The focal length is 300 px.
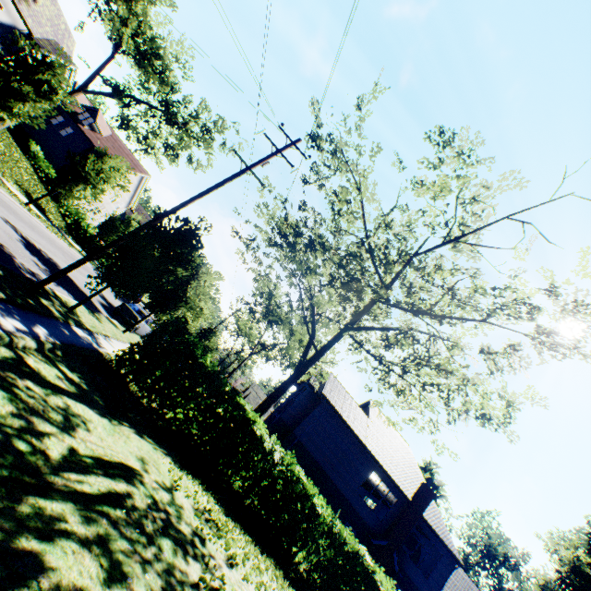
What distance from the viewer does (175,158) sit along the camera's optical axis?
25.4 m

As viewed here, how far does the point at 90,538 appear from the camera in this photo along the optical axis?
4055 millimetres

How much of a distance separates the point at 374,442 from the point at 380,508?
13.6 m

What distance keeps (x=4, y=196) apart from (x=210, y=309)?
16001 millimetres

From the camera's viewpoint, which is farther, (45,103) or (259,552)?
(45,103)

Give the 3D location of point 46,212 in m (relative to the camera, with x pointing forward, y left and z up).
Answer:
(25.64, 21.59, 7.17)

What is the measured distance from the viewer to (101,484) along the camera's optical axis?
534 cm

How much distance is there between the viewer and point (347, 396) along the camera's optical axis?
25.1 metres

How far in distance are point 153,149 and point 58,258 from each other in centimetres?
1220

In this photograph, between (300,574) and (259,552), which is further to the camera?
(300,574)

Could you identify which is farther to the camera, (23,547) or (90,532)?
(90,532)

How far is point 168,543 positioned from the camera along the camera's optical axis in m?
5.48

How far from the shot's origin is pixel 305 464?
2100 cm

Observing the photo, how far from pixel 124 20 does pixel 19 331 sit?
2838 cm

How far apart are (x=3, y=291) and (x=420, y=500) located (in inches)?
1046

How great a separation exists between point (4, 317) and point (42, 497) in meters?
5.08

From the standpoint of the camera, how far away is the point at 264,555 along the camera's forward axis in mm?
9336

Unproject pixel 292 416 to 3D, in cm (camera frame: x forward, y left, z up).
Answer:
(2211, 24, -909)

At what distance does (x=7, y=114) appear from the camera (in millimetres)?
14156

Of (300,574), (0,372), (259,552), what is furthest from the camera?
(300,574)

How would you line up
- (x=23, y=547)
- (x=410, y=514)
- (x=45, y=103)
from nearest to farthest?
(x=23, y=547) → (x=45, y=103) → (x=410, y=514)

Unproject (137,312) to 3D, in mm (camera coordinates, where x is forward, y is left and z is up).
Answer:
(20938, 11221, -1210)

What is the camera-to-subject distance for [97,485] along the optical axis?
5.25m
